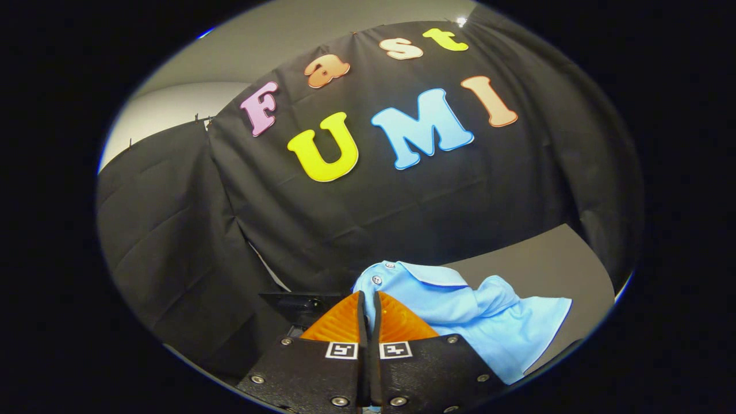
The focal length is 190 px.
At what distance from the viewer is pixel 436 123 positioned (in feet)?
2.206

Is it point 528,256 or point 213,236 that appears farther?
point 213,236

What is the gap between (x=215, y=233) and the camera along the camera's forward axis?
73.3 cm

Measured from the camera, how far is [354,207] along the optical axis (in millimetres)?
881

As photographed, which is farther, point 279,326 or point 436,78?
point 279,326

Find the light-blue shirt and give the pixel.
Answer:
[489, 322]

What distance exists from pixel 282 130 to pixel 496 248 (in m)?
1.310

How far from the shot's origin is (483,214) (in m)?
0.766

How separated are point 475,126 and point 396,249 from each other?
759 mm

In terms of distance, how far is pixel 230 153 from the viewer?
81.8 cm

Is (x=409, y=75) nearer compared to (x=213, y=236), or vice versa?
(x=409, y=75)

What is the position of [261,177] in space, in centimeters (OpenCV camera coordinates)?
(-59.1, -22.3, 85.7)

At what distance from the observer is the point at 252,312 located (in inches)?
28.44

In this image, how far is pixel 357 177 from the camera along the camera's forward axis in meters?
0.838

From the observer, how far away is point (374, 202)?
0.860 meters

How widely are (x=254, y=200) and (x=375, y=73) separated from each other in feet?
3.134

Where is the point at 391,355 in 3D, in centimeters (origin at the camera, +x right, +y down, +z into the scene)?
(0.8, 7.2, 6.0)

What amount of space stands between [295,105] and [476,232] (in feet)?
3.814
